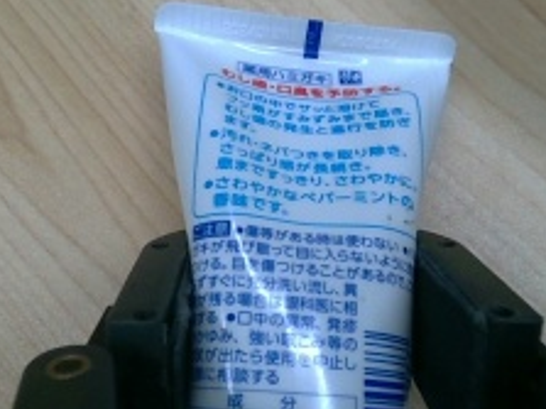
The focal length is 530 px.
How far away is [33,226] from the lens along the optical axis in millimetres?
112

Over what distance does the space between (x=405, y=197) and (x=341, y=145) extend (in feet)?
0.042

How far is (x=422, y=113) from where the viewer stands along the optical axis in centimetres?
9.0

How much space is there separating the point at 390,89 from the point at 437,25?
0.149 ft

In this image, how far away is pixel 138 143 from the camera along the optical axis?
0.383 ft

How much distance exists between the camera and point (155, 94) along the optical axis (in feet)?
0.392

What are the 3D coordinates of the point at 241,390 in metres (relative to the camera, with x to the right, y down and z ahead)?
(-0.004, 0.026, 0.072)

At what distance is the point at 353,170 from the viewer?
8.5cm

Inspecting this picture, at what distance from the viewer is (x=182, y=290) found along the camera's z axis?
0.077m

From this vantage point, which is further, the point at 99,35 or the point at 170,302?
the point at 99,35

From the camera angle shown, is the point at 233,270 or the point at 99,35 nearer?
the point at 233,270

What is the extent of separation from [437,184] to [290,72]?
4.6 cm

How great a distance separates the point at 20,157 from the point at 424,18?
0.316 feet

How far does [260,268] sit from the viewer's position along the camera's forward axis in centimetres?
7.8

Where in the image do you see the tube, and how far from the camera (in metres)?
[304, 214], 0.081 metres

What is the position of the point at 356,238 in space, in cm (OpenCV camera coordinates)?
(1.2, 0.5, 8.1)

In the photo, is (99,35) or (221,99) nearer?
(221,99)

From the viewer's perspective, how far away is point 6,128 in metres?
0.116
